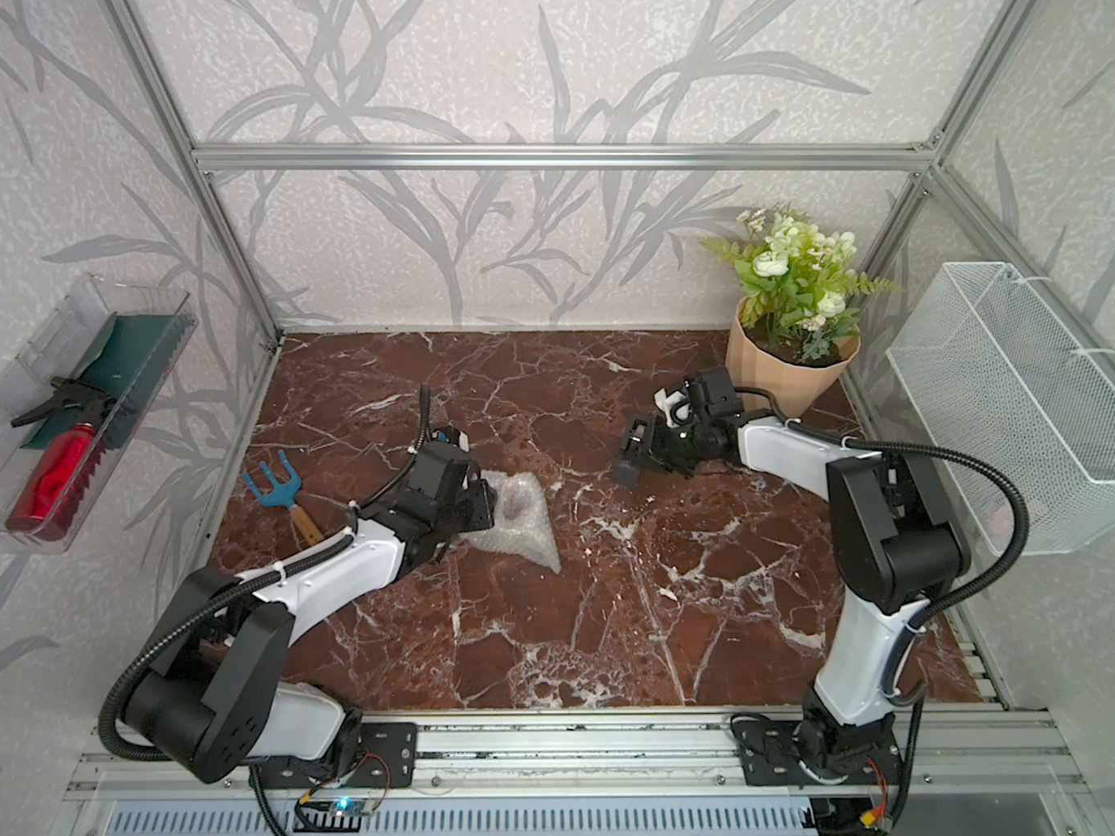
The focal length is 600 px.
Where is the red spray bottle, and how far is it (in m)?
(49, 496), 0.573 m
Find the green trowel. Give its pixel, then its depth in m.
(121, 377), 0.727 m
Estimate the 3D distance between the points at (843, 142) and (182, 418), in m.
1.16
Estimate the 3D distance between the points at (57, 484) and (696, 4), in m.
0.96
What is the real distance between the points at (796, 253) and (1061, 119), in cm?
34.2
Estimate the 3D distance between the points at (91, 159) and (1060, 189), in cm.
125.3
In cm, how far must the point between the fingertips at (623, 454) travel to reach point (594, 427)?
11.0
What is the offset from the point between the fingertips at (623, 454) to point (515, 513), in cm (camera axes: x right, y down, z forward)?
-17.5, 7.9, -8.4
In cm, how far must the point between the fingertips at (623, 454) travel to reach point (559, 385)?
21.9
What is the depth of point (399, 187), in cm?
102.6
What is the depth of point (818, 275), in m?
0.87
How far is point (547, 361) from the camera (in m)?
1.19
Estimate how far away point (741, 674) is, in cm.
81.7
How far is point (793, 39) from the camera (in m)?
0.85
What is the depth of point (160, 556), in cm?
91.5
